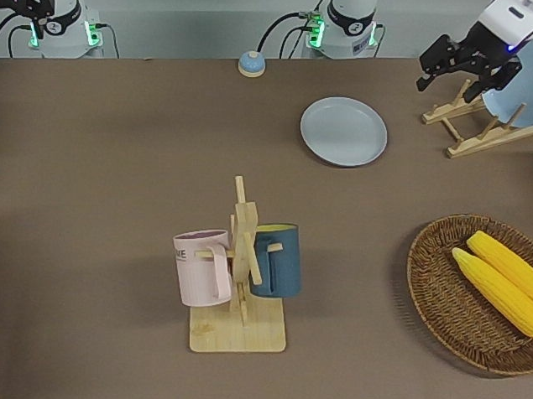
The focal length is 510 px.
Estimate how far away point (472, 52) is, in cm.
79.5
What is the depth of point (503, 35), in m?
0.695
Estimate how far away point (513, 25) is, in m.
0.686
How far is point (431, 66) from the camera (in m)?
0.818
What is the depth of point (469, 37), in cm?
78.4
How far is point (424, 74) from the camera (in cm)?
85.1
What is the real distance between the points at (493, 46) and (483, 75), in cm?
8.4
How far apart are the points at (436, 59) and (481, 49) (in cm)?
6.4
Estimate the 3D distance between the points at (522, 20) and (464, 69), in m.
0.139
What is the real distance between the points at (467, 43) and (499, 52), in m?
0.048
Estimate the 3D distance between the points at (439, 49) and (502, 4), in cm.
11.5
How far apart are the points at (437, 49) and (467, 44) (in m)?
0.043
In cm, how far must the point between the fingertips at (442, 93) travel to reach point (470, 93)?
4.6
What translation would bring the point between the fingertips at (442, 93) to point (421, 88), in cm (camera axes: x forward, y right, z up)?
-2.3, -4.5, 0.6
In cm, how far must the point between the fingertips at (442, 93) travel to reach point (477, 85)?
5.4
